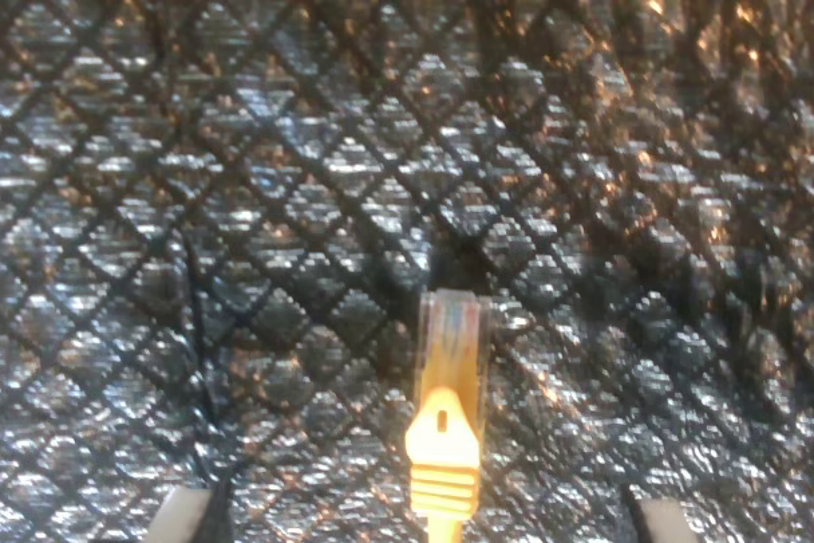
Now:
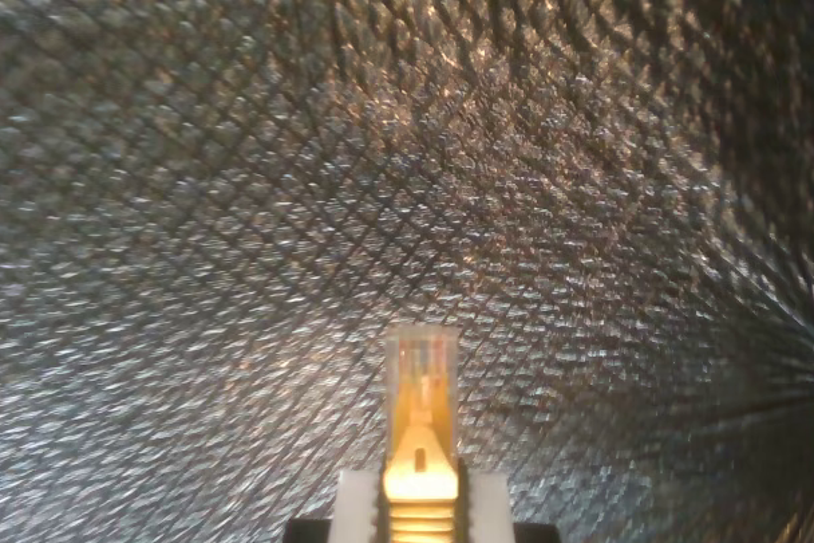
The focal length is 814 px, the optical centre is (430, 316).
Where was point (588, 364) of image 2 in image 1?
out of view
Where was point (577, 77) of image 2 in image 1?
[737, 468]
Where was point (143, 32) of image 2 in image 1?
out of view
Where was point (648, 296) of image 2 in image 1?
out of view
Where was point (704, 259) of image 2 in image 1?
out of view
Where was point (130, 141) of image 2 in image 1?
out of view
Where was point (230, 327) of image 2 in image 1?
out of view
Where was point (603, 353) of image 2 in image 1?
out of view
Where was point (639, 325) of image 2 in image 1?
out of view
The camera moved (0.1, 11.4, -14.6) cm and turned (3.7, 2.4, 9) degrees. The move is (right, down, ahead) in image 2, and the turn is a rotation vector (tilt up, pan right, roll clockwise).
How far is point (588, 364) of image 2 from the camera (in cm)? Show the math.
In image 1: out of view, so can't triangulate
Depth by eye ≈ 32.7 cm
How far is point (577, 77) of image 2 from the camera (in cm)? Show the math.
In image 1: (737, 468)
Lens distortion: small
Without the rotation = (737, 468) rotated by (-3.7, -2.4, -9) degrees = (726, 473)
Shift in y = 473 - 77 = 396 px
Pixels from centre = 473 - 316 = 157 px
Depth = (focal length · move down - pixels from centre · move ahead) / shift = (814 · 11.4 - 157 · (-14.6)) / 396 = (9279.6 - (-2292.2)) / 396 = 11571.8 / 396 = 29.2 cm
